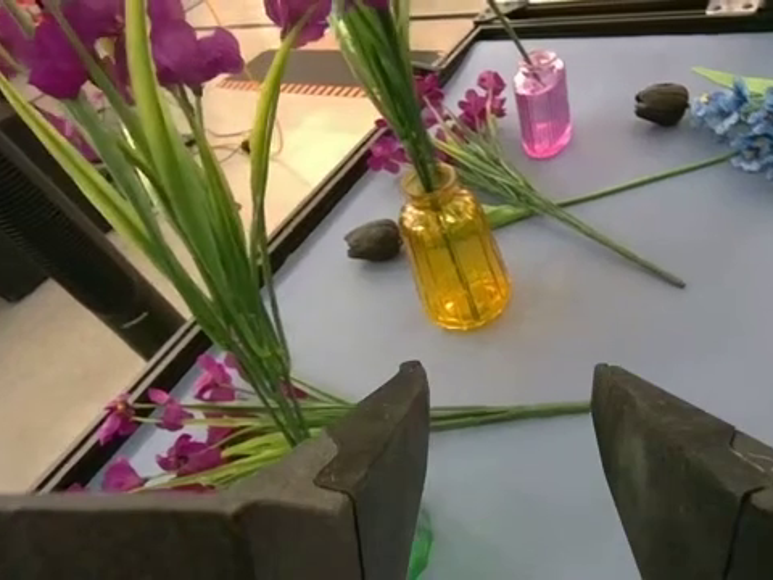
Which way should a virtual pan shift the view, left or right, so that the pink vase near (541, 79) drifts toward the centre?
right
Which way should the pink vase near (541, 79) be pushed to move it toward the nearest side edge of the photo, right or left?
right
